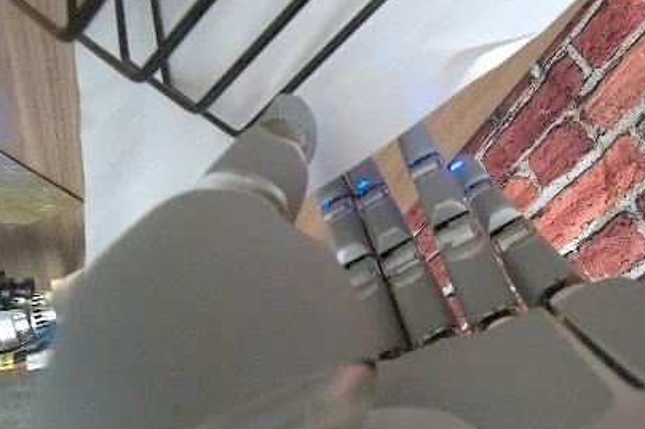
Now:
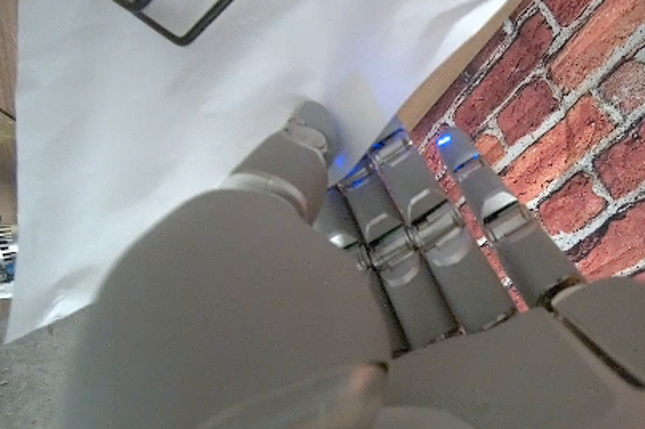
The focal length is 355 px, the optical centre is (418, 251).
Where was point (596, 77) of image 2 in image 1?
[633, 116]
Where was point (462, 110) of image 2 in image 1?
[491, 153]
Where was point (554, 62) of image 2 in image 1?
[587, 103]
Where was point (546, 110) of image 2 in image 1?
[581, 151]
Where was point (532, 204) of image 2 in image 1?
[571, 246]
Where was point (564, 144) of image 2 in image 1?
[603, 184]
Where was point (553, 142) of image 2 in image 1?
[590, 182]
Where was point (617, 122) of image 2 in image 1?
out of view
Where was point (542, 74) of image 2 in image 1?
[574, 115]
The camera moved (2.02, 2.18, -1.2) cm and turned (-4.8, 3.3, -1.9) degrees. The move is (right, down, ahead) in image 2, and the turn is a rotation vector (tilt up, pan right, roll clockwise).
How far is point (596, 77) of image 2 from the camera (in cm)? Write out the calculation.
Same point in image 1: (633, 116)
Lens distortion: small, but non-square pixels can throw off triangulation
Estimated depth: about 44.3 cm
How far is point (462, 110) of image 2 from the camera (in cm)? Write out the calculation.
Same point in image 1: (491, 153)
Lens distortion: small, but non-square pixels can throw off triangulation
Estimated depth: about 58.6 cm
